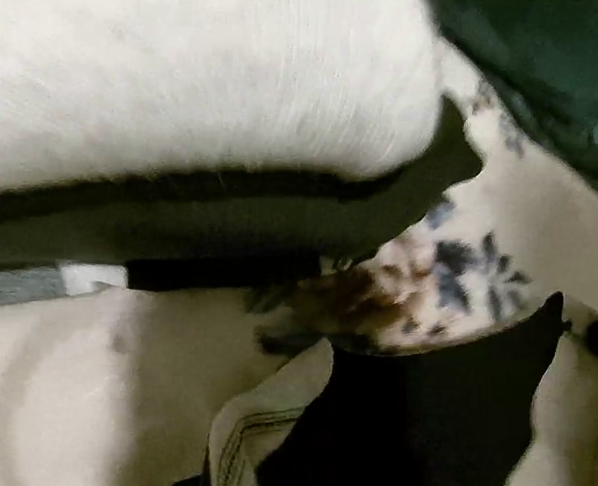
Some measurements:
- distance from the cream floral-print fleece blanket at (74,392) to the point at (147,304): 4 cm
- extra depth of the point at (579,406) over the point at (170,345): 5 cm
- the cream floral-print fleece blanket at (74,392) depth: 12 cm
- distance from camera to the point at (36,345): 13 cm
